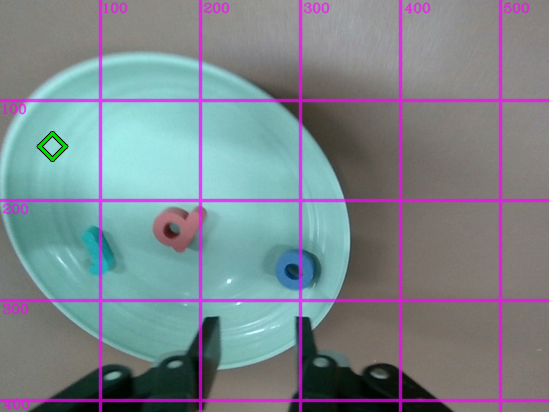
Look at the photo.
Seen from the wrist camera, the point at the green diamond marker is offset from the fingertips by 11 cm to the left.
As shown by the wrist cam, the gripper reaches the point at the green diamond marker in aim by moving up.
